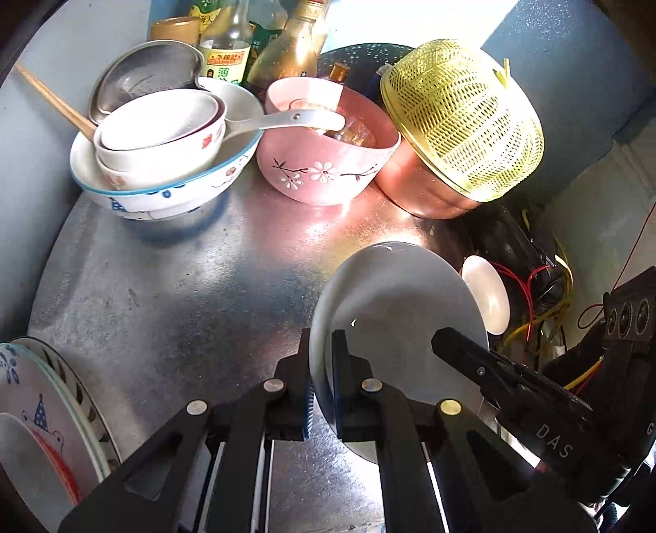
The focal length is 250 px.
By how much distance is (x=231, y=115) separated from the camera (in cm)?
21.6

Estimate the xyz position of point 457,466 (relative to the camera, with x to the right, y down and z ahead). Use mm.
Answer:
(33, 49, 43)

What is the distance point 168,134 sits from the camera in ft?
0.618

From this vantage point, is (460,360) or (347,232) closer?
(460,360)

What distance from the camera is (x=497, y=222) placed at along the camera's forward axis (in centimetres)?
32.0

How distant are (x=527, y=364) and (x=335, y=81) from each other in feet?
1.787

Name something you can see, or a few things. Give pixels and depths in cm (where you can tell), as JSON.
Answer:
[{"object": "spoon", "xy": [286, 121], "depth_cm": 16.9}, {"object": "copper basin", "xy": [426, 189], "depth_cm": 28.7}, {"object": "pink flowered bowl", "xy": [323, 163], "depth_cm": 21.5}, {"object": "plain white plate", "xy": [393, 311], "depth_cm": 14.7}, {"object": "yellow mesh basket", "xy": [463, 122]}]

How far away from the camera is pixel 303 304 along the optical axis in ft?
0.779

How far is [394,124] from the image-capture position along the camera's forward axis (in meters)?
0.252

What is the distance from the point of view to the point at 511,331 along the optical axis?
281mm

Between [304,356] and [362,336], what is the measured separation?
52 millimetres

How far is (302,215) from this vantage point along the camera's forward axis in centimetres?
28.4

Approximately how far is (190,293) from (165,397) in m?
0.095

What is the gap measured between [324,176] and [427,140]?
0.401 ft

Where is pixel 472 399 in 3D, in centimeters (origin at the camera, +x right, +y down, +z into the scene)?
(8.5, 7.5, 11.6)

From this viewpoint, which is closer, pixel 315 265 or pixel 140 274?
pixel 140 274

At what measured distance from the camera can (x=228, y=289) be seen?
21.6 centimetres

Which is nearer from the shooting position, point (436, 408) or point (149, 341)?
point (436, 408)
